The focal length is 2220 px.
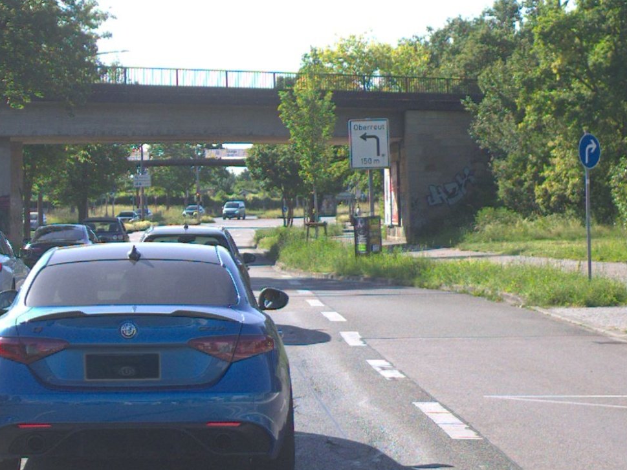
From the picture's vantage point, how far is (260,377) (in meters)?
11.9

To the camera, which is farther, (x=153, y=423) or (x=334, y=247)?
(x=334, y=247)

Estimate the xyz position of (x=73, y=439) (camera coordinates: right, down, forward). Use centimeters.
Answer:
(-127, 108, 1175)

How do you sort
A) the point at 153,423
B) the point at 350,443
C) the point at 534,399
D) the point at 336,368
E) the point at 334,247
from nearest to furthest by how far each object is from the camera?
the point at 153,423, the point at 350,443, the point at 534,399, the point at 336,368, the point at 334,247

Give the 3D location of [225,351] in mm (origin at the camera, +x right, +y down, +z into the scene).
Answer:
(-473, 620, 11893)

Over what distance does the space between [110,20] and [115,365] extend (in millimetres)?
49807

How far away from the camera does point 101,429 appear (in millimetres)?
11746

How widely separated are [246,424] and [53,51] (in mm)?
49395

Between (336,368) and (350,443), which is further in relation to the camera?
(336,368)

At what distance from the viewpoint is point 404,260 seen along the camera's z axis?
55.2 m

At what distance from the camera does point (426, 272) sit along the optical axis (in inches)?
2001

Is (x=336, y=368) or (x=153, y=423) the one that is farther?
(x=336, y=368)

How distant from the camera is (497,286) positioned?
44.5 meters

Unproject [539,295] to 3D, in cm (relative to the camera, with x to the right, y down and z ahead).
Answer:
(403, 107, 3974)

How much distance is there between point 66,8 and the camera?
60.8m

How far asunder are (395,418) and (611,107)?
62686mm

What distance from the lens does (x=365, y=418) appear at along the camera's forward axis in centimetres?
1796

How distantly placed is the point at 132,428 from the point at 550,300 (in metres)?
27.3

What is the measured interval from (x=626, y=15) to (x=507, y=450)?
65430mm

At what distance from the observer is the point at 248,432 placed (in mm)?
11843

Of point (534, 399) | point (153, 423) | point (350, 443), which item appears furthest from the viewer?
point (534, 399)

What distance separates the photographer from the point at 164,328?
38.9 feet

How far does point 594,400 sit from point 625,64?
6126 centimetres
